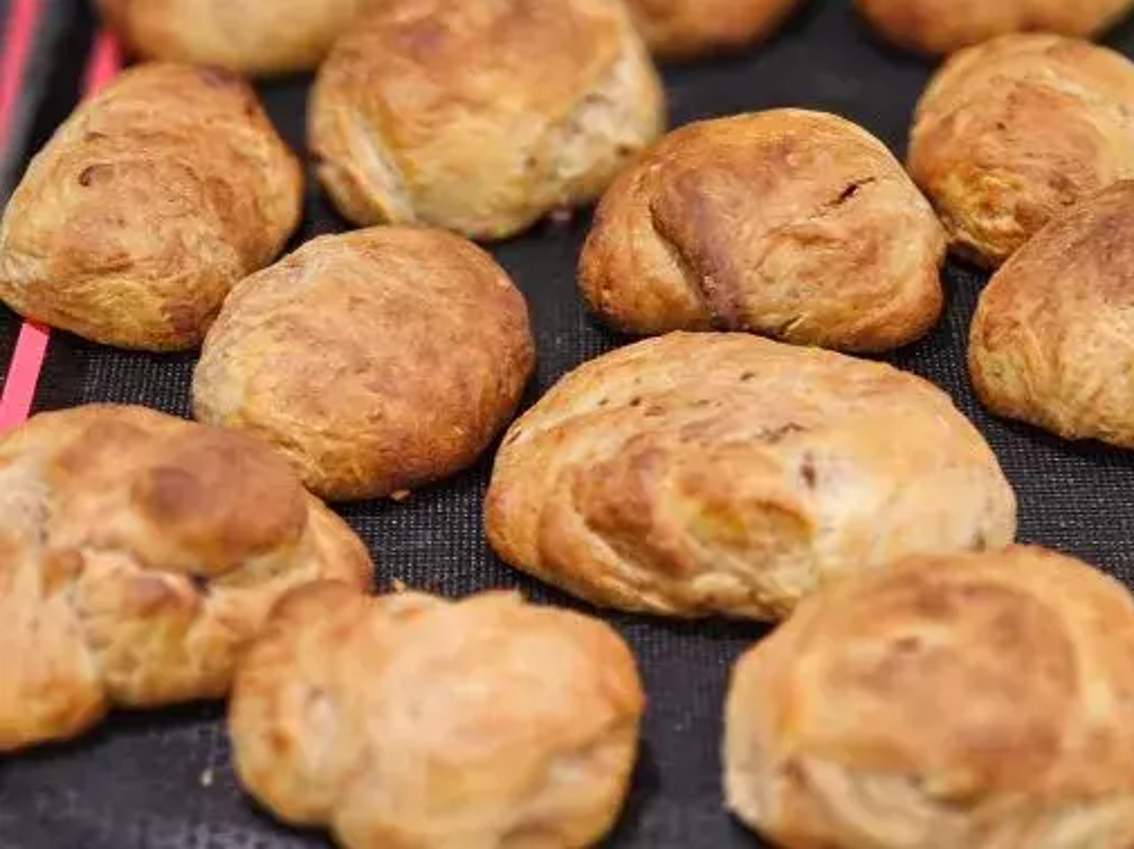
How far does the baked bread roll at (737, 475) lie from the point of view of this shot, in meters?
0.662 meters
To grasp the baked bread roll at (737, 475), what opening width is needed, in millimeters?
61 millimeters
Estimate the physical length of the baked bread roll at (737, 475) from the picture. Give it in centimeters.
11.2 centimeters
